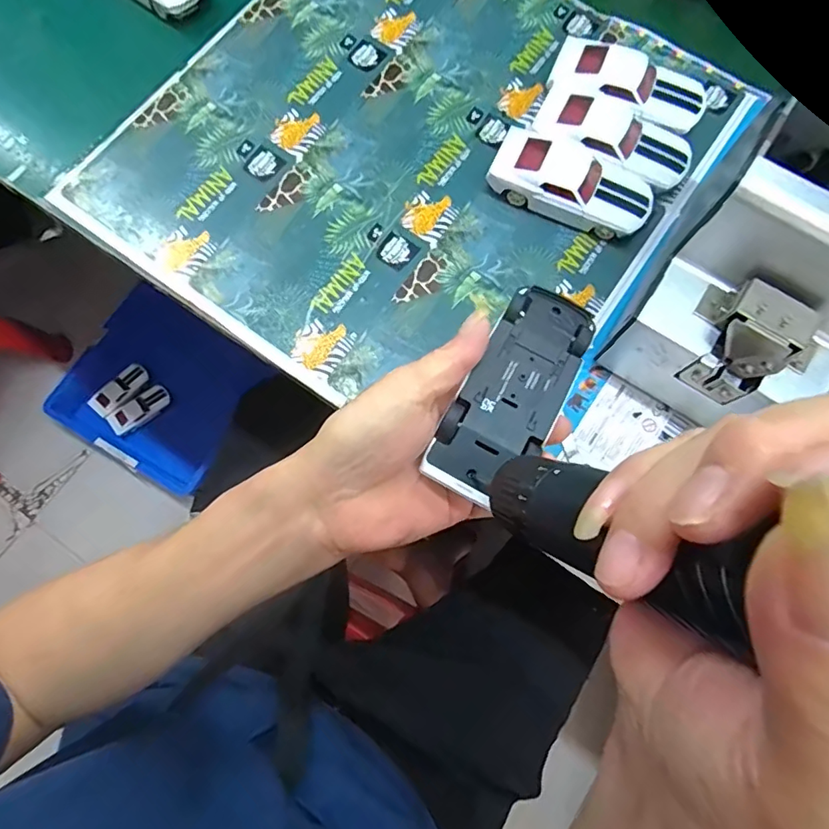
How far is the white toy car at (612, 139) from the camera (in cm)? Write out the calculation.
Opposite edges: (544, 99), (688, 170)
True size ≈ 13.5 cm
Size in pixels = sqrt((688 - 544)^2 + (170 - 99)^2) = 161 px
Focal length ≈ 520 px
Distance from the camera = focal length * true size / size in pixels = 520 * 13.5 / 161 = 43.6 cm
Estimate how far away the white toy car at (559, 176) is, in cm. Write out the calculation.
Opposite edges: (496, 154), (650, 214)
True size ≈ 13.5 cm
Size in pixels = sqrt((650 - 496)^2 + (214 - 154)^2) = 165 px
Distance from the camera = focal length * true size / size in pixels = 520 * 13.5 / 165 = 42.5 cm
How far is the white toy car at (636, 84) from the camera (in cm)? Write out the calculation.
Opposite edges: (559, 52), (705, 111)
True size ≈ 13.5 cm
Size in pixels = sqrt((705 - 559)^2 + (111 - 52)^2) = 157 px
Distance from the camera = focal length * true size / size in pixels = 520 * 13.5 / 157 = 44.7 cm
